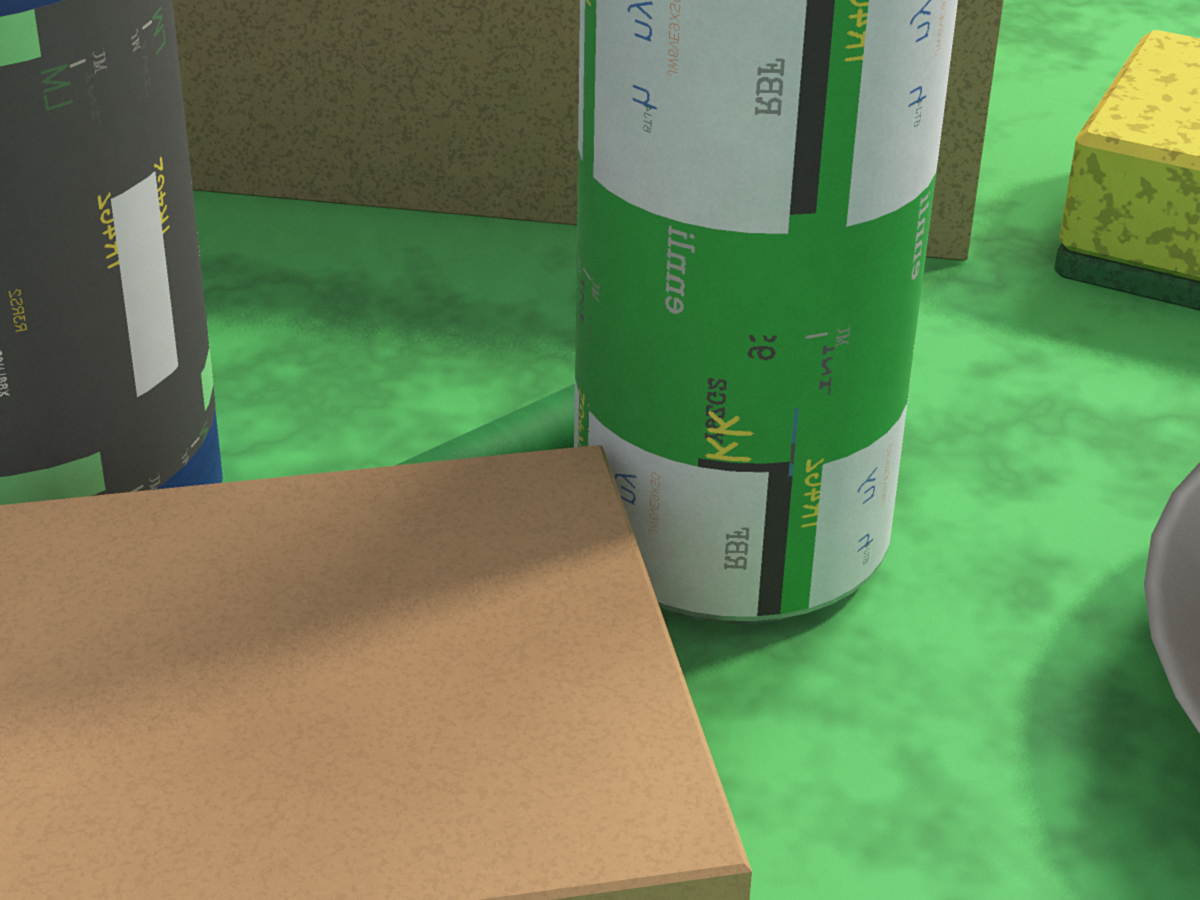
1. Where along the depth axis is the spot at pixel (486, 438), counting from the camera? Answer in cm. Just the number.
35.1
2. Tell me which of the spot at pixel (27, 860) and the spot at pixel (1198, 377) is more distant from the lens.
spot at pixel (1198, 377)
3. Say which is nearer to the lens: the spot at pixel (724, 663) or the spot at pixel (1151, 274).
spot at pixel (724, 663)
